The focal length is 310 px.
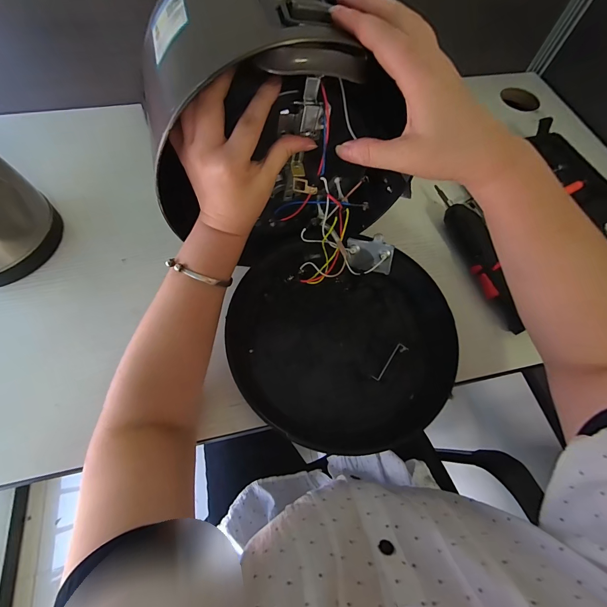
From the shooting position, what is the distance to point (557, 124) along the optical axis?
599 mm

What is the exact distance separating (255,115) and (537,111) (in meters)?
0.686

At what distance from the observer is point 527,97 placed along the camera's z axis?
0.634 metres

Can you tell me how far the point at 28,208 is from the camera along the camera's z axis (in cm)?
37.3

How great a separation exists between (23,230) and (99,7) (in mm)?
423

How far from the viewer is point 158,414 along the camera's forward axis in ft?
0.841

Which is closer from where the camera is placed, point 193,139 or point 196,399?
point 193,139

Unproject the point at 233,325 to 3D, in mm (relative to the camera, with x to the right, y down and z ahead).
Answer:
(-78, 24, 344)

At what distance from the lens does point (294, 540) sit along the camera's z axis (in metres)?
0.243

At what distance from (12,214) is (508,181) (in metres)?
0.501

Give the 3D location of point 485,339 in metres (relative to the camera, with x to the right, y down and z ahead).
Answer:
(0.239, 0.047, 0.407)

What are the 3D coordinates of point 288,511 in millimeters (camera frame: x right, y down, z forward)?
(-14, 190, 283)

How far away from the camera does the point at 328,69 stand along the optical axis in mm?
221

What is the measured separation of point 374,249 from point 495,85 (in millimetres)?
559

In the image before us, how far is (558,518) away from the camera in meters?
0.240

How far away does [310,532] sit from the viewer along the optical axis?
0.245 m

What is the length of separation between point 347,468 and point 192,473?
333 millimetres

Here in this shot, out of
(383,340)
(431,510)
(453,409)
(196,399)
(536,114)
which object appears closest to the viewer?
(431,510)

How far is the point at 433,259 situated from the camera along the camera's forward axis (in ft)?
1.496

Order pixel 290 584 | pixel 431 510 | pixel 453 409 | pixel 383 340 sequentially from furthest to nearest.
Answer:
pixel 453 409 > pixel 383 340 > pixel 431 510 > pixel 290 584

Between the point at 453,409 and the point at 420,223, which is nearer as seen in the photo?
the point at 420,223

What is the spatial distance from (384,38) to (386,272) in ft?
0.839

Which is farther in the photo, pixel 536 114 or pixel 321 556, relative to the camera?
pixel 536 114
